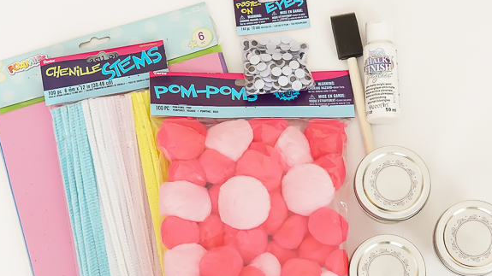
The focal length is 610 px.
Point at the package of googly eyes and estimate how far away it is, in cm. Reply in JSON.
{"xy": [275, 65], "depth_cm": 60.7}
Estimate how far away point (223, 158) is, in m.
0.571
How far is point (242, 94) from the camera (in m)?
0.608
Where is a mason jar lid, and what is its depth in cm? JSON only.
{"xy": [387, 273], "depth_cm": 55.3}
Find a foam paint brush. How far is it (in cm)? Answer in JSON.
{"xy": [351, 55], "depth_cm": 63.2}
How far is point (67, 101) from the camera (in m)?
0.618
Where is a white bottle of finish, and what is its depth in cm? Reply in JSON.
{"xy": [381, 74], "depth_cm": 60.4}
